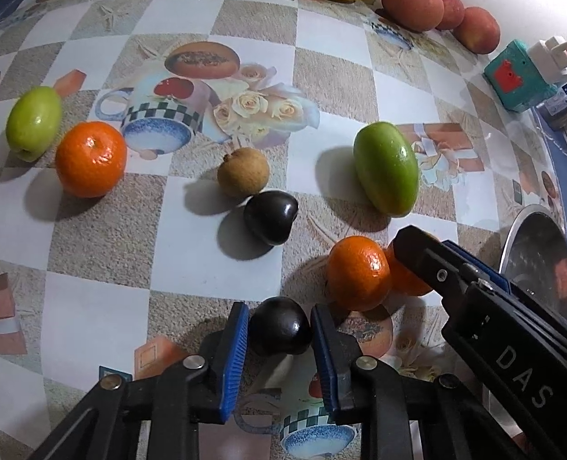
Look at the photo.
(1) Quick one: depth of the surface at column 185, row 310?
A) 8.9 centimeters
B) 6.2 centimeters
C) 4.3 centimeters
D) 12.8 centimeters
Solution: D
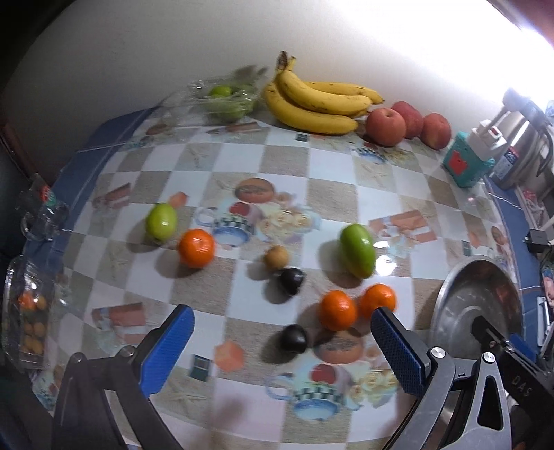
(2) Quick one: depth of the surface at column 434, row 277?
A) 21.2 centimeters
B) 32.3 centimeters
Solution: A
